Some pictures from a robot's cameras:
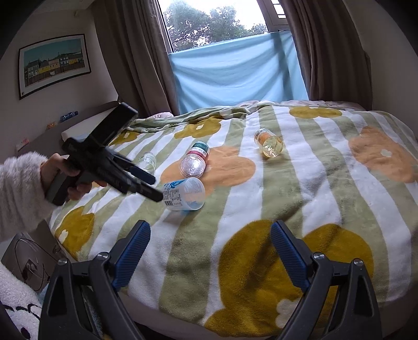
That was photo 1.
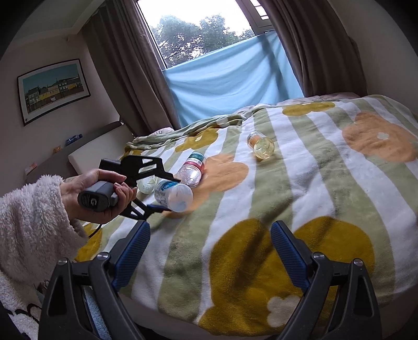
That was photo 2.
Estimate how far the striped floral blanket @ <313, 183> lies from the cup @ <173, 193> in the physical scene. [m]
about 0.260 metres
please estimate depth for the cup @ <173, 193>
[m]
about 0.292 metres
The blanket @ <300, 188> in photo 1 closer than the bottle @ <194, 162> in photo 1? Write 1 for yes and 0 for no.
1
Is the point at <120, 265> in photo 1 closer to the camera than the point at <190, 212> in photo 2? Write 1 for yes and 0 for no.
1
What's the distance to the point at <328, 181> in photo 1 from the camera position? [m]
about 0.253 metres
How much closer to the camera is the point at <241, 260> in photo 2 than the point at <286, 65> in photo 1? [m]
0.706 metres
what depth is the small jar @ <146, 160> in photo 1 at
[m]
about 0.455 metres
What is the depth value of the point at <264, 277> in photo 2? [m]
about 0.169 metres
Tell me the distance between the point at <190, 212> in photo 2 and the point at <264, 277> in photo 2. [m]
about 0.196 metres
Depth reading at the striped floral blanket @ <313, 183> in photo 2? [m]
about 0.247 metres
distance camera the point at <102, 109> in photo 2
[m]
about 1.150 metres
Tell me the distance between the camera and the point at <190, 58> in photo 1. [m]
about 1.027 metres
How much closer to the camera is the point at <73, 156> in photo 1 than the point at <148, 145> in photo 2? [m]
0.872 metres
